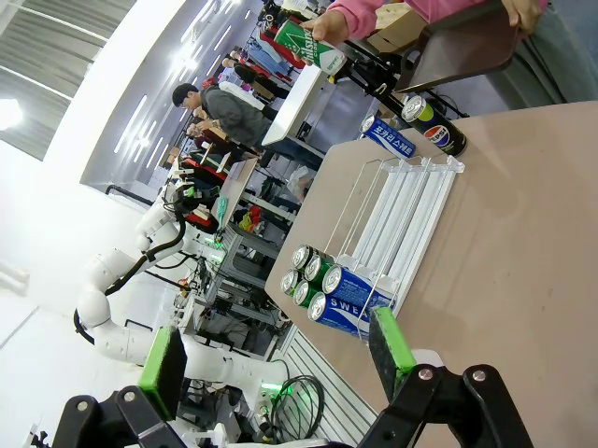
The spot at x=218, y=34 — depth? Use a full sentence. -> In this image, the depth of the spot at x=218, y=34 is roughly 15.8 ft.
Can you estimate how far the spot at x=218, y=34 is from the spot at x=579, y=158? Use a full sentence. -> Measured point to point, the spot at x=579, y=158 and the spot at x=218, y=34 are 18.7 ft apart.
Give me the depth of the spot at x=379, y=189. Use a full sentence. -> Measured from the camera, the spot at x=379, y=189 is 2.7 ft away.
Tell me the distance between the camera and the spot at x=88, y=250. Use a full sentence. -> The camera's distance to the spot at x=88, y=250 comes out to 12.7 ft.
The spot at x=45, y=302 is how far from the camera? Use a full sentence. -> Along the camera's viewing axis, the spot at x=45, y=302 is 11.8 ft out.
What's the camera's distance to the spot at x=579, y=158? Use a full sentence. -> The distance between the lens and the spot at x=579, y=158 is 1.2 ft.
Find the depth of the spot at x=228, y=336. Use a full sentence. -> Relative to the camera, the spot at x=228, y=336 sits at a depth of 11.4 ft.
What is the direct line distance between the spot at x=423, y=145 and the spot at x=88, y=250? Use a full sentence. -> Going straight from the spot at x=423, y=145 to the spot at x=88, y=250 covers 14.4 ft.
